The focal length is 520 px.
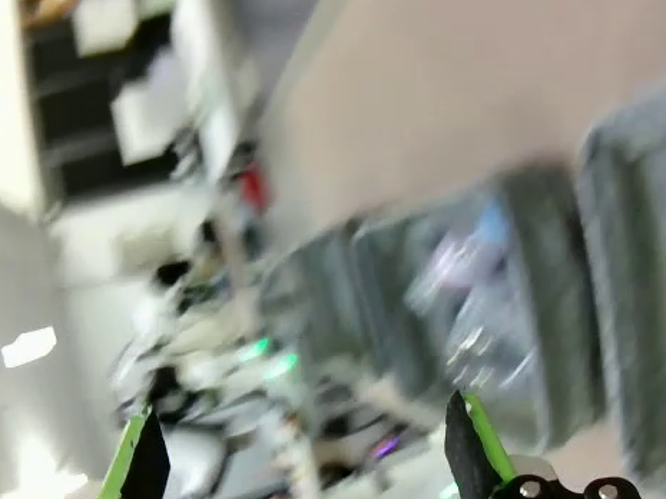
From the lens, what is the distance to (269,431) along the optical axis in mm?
2698

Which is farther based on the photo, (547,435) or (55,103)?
(55,103)

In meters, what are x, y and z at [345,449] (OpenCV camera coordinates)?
(0.073, 0.964, 2.416)

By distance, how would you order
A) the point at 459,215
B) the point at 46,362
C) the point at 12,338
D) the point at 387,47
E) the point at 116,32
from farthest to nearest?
the point at 116,32 > the point at 46,362 > the point at 12,338 > the point at 387,47 > the point at 459,215

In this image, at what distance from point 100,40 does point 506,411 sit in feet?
18.839

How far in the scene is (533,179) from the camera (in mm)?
383

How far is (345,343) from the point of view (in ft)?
3.118

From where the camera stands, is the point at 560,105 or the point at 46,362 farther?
the point at 46,362

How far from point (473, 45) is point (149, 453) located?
0.445m

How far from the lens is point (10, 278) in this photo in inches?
155.19

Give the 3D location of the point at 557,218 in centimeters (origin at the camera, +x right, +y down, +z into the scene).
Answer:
(17.0, -2.5, 37.2)

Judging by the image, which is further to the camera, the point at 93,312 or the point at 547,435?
the point at 93,312

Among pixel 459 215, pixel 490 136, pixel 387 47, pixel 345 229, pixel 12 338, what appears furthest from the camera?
pixel 12 338

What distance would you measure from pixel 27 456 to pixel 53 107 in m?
3.800

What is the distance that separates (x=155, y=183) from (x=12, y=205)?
1.620 m

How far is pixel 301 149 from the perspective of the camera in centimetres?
101.1

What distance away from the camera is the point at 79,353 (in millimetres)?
5219

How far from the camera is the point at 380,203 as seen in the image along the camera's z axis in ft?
2.424

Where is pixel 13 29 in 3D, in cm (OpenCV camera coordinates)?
(-345.8, -251.2, 470.5)

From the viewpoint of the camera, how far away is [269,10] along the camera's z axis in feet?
11.530

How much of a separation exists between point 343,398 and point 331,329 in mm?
1674

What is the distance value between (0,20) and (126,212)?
8.953ft

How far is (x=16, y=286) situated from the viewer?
4.022 m
